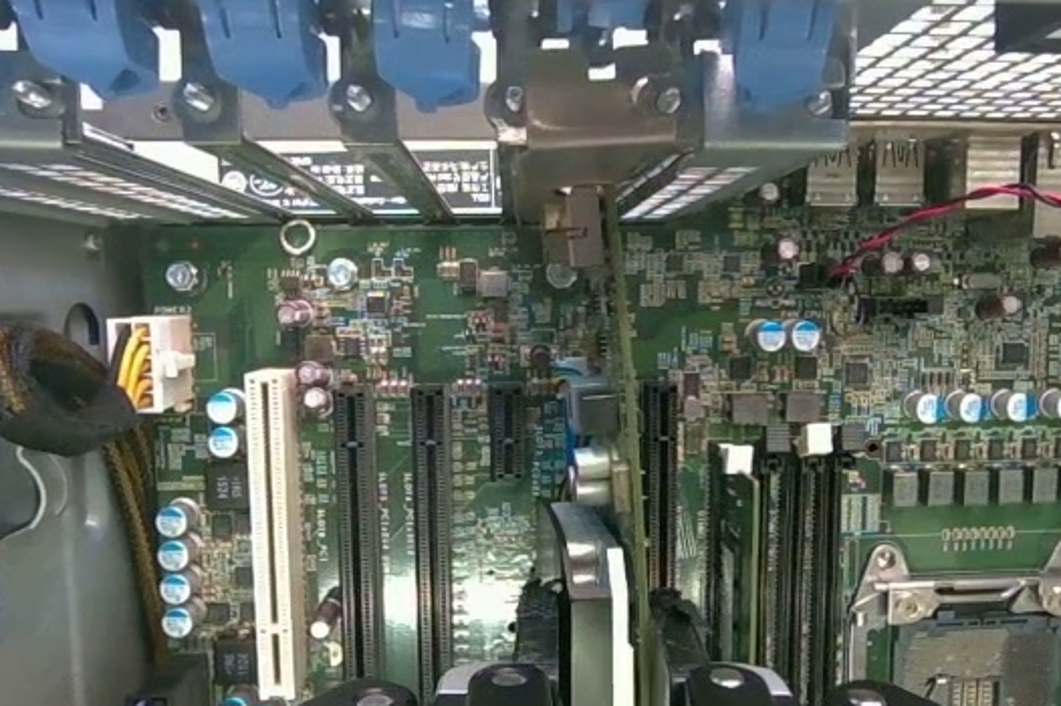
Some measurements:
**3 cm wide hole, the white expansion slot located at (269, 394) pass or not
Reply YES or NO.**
YES

